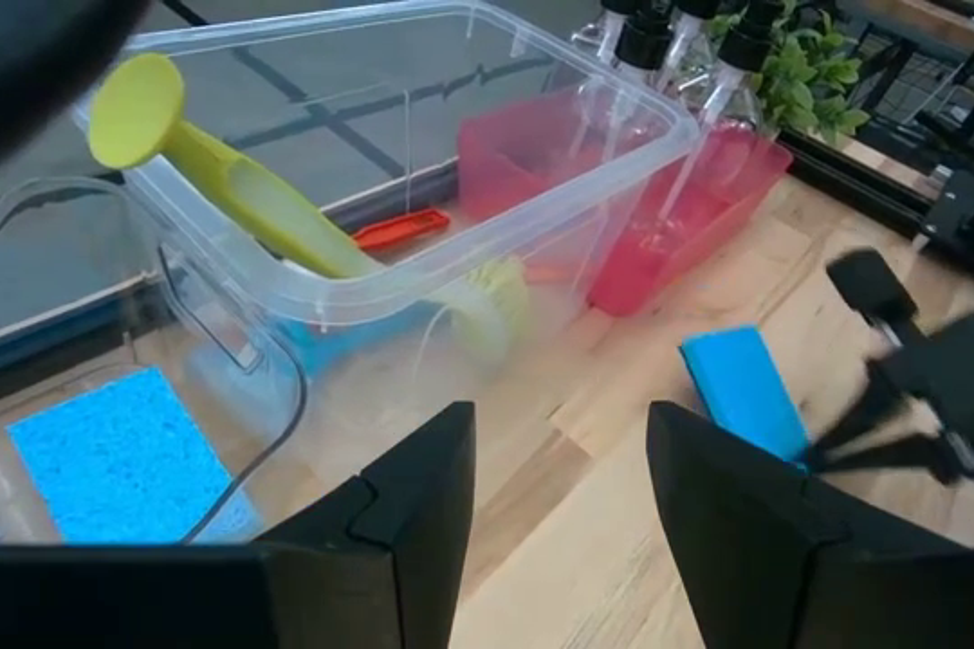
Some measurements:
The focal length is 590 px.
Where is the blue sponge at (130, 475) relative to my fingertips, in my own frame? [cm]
left: 17.9 / down: 9.2 / forward: 12.2
